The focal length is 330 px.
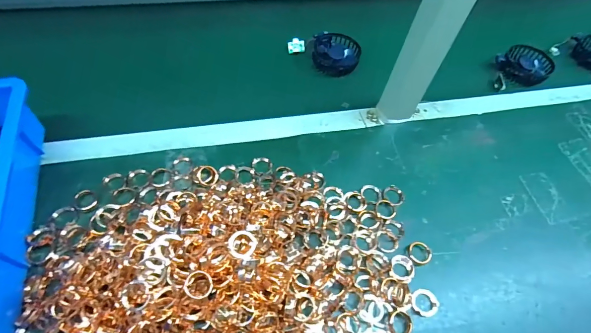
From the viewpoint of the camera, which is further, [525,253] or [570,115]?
[570,115]

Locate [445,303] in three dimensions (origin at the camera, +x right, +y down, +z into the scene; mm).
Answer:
(172, 157, 380)

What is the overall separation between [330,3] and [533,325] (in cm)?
68.2

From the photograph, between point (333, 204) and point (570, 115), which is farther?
point (570, 115)

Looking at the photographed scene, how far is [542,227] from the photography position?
1.461 feet

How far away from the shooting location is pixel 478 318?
0.38 metres

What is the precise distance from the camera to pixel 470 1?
0.36 metres

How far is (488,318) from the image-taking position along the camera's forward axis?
1.227ft

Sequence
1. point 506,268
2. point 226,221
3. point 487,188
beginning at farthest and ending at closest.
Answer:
1. point 487,188
2. point 506,268
3. point 226,221

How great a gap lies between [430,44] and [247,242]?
1.058 feet

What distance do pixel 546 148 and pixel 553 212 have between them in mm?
115

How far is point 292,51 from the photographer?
0.63m

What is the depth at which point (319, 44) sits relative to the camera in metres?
0.62

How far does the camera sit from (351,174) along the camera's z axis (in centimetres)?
46.5

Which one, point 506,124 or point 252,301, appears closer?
point 252,301

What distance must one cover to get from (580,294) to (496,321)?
127mm

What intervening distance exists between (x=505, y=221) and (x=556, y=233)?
6.9cm

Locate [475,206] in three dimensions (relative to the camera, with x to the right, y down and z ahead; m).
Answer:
(0.247, 0.055, 0.456)

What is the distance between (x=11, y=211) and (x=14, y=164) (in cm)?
5.3

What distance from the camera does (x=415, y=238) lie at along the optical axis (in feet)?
1.37

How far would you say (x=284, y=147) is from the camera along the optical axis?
0.48 meters

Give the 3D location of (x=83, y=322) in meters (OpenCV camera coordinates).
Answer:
(-0.202, 0.148, 0.315)

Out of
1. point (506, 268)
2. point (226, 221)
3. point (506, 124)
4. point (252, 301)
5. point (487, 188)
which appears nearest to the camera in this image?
point (252, 301)
